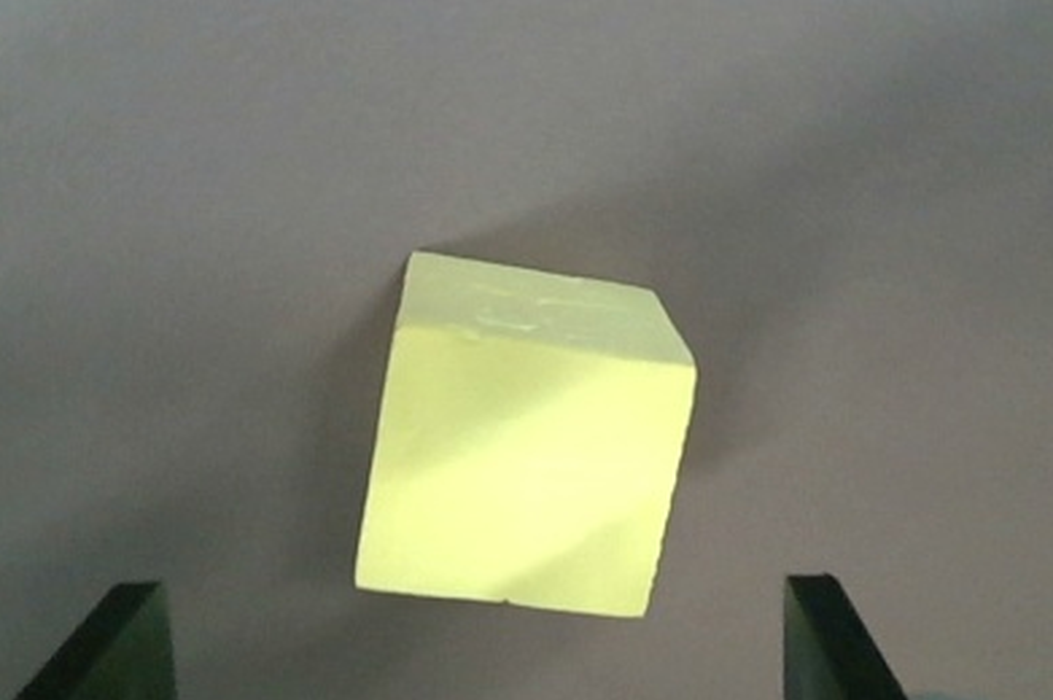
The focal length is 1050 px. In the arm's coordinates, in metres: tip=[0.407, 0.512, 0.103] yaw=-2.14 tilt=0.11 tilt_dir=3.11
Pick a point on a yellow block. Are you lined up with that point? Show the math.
Yellow block: pixel (537, 386)
Spot straight below the gripper: (478, 473)
Gap right in the picture: about 0.013 m
Gap up in the picture: about 0.018 m
Picture right, in the arm's axes = (cos(yaw), sin(yaw)) = (cos(-2.14), sin(-2.14)) = (-0.539, -0.842)
Picture up, in the arm's axes = (-sin(yaw), cos(yaw)) = (0.842, -0.539)
Move = gap right * picture right + gap up * picture up = 0.013 * (-0.539, -0.842) + 0.018 * (0.842, -0.539) = (0.008, -0.021) m
Target = tip + move = (0.407, 0.512) + (0.008, -0.021) = (0.415, 0.491) m
Length of the move = sqrt(0.008^2 + (-0.021)^2) = 0.022 m
Lined up (within 0.02 m)? 0.022 >= 0.02, so no
